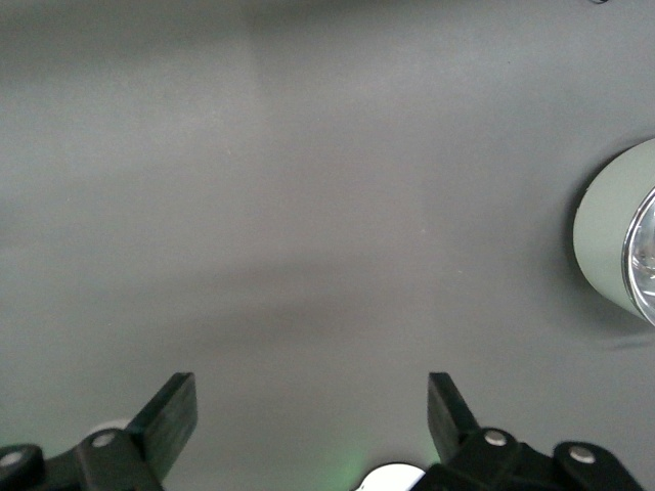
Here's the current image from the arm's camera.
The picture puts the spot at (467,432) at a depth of eleven centimetres.
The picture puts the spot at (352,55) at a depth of fifty-three centimetres.
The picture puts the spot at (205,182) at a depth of fifty-nine centimetres.
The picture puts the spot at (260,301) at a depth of sixty-four centimetres.
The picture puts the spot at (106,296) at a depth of sixty-six centimetres.
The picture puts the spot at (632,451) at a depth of sixty-six centimetres.
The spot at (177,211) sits sixty-one centimetres from the camera.
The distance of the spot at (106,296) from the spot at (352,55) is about fifty-four centimetres.
